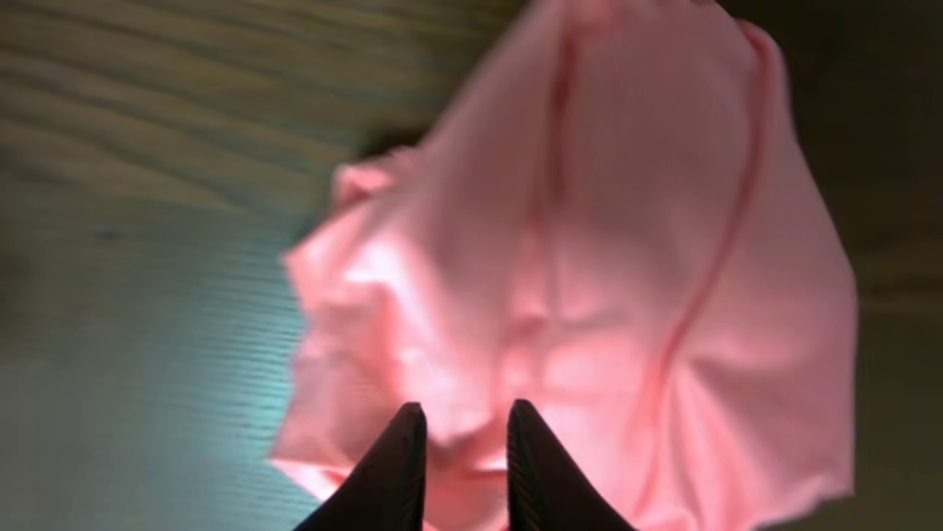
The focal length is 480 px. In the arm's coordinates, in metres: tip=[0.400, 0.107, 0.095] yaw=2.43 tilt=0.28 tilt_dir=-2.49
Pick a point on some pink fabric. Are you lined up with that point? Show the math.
Pink fabric: pixel (600, 160)
Where the gripper would land: (453, 305)
Gap right in the picture ≈ 0.045 m
Gap up in the picture ≈ 0.058 m
Picture right, in the arm's axes = (cos(yaw), sin(yaw)) = (cos(2.43), sin(2.43)) = (-0.757, 0.653)
Picture up, in the arm's axes = (-sin(yaw), cos(yaw)) = (-0.653, -0.757)
Move = gap right × picture right + gap up × picture up = 0.045 × (-0.757, 0.653) + 0.058 × (-0.653, -0.757) = (-0.072, -0.015) m
New position = tip + move = (0.400, 0.107) + (-0.072, -0.015) = (0.328, 0.092) m
Length of the move = √((-0.072)² + (-0.015)²) = 0.074 m
Lined up (within 0.02 m)? 0.074 ≥ 0.02, so no
